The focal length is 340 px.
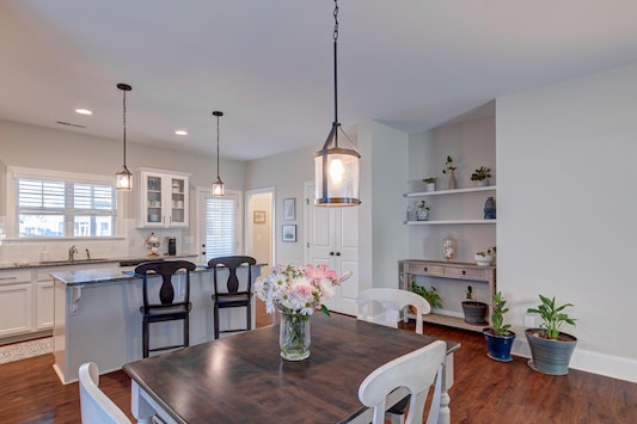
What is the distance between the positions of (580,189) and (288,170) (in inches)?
166

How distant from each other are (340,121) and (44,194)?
4137 mm

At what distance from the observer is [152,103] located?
3857mm

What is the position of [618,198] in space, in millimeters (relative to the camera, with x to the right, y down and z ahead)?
(2664, -111, 3072)

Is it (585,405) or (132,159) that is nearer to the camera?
(585,405)

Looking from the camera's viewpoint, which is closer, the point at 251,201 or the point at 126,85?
the point at 126,85

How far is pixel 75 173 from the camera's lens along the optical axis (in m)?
4.87

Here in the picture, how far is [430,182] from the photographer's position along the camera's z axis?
15.6 ft

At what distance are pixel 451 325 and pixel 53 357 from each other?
446 centimetres

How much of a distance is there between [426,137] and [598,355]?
3.22 m

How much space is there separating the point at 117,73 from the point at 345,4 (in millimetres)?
2186

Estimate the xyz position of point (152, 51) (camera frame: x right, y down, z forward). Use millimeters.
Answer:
(-1329, -1273, 2762)

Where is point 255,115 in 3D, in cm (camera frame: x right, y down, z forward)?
(-79, -119, 428)

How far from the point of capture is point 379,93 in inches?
144

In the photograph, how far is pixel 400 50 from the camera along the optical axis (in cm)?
280

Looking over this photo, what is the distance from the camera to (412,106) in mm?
4060

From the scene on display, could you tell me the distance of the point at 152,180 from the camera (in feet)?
17.9

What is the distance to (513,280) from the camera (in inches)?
142

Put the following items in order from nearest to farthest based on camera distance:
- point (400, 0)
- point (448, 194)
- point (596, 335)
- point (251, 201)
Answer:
point (400, 0) < point (596, 335) < point (448, 194) < point (251, 201)

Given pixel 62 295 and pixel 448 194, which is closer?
pixel 62 295

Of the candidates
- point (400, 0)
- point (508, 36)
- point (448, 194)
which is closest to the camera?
point (400, 0)

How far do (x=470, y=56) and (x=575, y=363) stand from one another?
2.99m

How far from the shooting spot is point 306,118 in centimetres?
441
